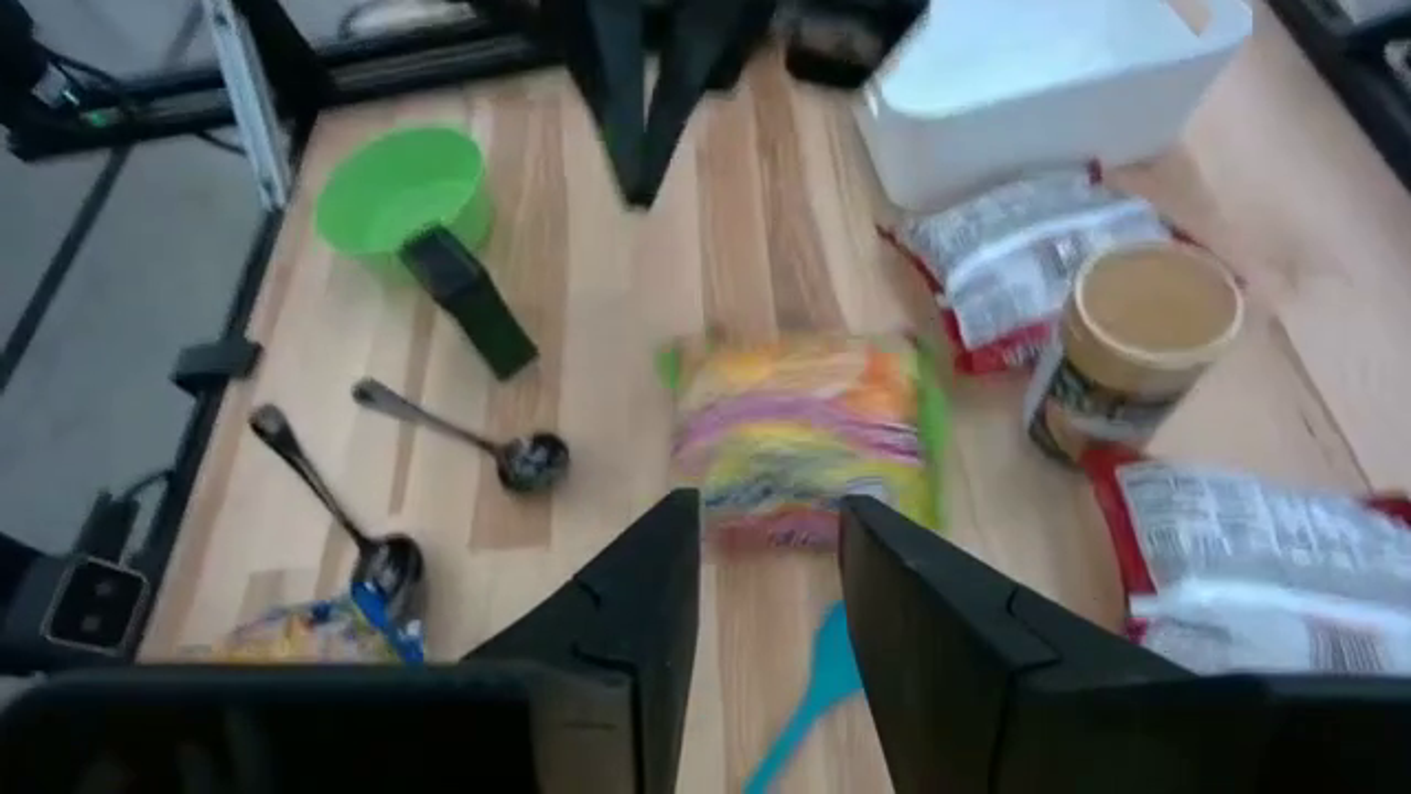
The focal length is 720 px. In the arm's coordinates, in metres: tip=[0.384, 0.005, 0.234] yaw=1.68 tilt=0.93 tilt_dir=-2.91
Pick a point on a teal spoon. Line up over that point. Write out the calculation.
Teal spoon: pixel (834, 682)
Spot straight below the gripper: (819, 736)
Gap right in the image ≈ 0.008 m
Gap up in the image ≈ 0.021 m
Image right, in the arm's axes = (cos(yaw), sin(yaw)) = (cos(1.68), sin(1.68)) = (-0.109, 0.994)
Image up, in the arm's axes = (-sin(yaw), cos(yaw)) = (-0.994, -0.109)
Move = gap right × image right + gap up × image up = 0.008 × (-0.109, 0.994) + 0.021 × (-0.994, -0.109) = (-0.022, 0.006) m
Target = tip + move = (0.384, 0.005) + (-0.022, 0.006) = (0.362, 0.011) m
Distance to move = √((-0.022)² + 0.006²) = 0.023 m
Lined up to begin with (within 0.02 m)? 0.023 ≥ 0.02, so no
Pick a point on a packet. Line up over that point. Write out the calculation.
Packet: pixel (997, 252)
Spot straight below the gripper: (819, 736)
Gap right in the image ≈ 0.110 m
Gap up in the image ≈ 0.221 m
Image right, in the arm's axes = (cos(yaw), sin(yaw)) = (cos(1.68), sin(1.68)) = (-0.109, 0.994)
Image up, in the arm's axes = (-sin(yaw), cos(yaw)) = (-0.994, -0.109)
Move = gap right × image right + gap up × image up = 0.110 × (-0.109, 0.994) + 0.221 × (-0.994, -0.109) = (-0.232, 0.085) m
Target = tip + move = (0.384, 0.005) + (-0.232, 0.085) = (0.152, 0.090) m
Distance to move = √((-0.232)² + 0.085²) = 0.247 m
Lined up to begin with (within 0.02 m)? 0.247 ≥ 0.02, so no
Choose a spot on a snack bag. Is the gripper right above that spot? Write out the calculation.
Snack bag: pixel (810, 415)
Spot straight below the gripper: (819, 736)
Gap right in the image ≈ 0.007 m
Gap up in the image ≈ 0.134 m
Image right, in the arm's axes = (cos(yaw), sin(yaw)) = (cos(1.68), sin(1.68)) = (-0.109, 0.994)
Image up, in the arm's axes = (-sin(yaw), cos(yaw)) = (-0.994, -0.109)
Move = gap right × image right + gap up × image up = 0.007 × (-0.109, 0.994) + 0.134 × (-0.994, -0.109) = (-0.134, -0.008) m
Target = tip + move = (0.384, 0.005) + (-0.134, -0.008) = (0.250, -0.003) m
Distance to move = √((-0.134)² + (-0.008)²) = 0.134 m
Lined up (within 0.02 m)? 0.134 ≥ 0.02, so no
